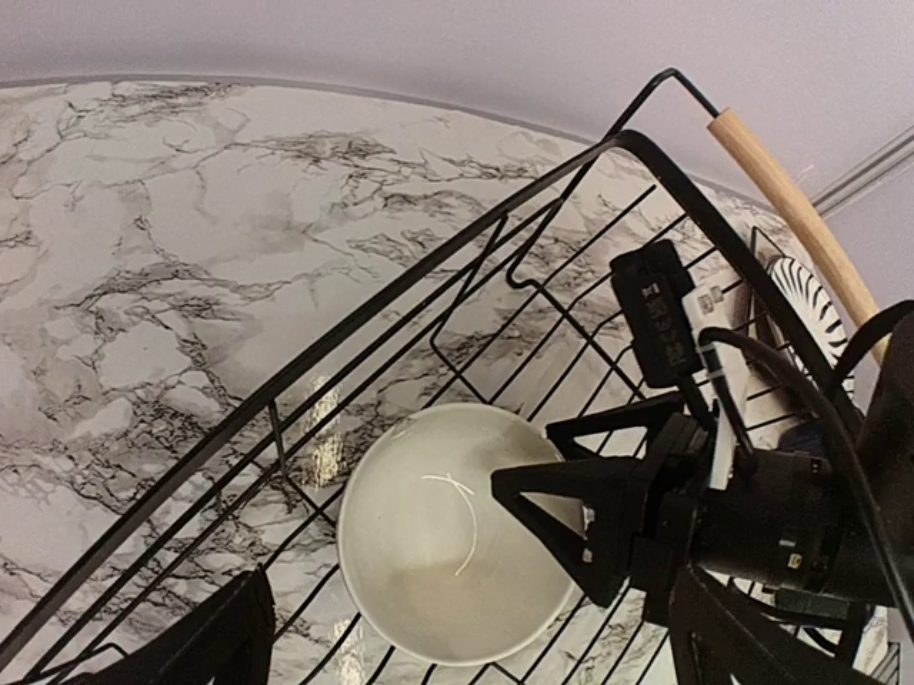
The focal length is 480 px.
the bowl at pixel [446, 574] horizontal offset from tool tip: 1.2 centimetres to the left
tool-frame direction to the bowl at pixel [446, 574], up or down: down
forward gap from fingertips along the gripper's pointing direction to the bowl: 10.5 centimetres
